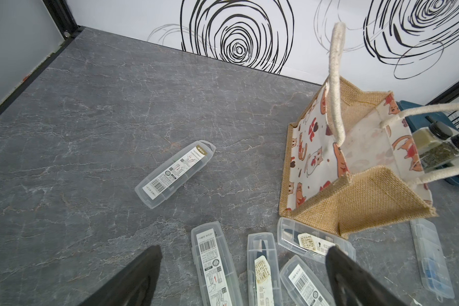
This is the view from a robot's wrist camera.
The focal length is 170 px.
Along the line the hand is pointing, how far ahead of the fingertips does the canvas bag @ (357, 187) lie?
around 13.8 cm
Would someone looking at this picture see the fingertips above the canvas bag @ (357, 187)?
no
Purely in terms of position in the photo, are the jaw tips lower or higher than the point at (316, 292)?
higher
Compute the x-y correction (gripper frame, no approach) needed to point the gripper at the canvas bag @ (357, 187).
16.5 cm right, 6.3 cm down
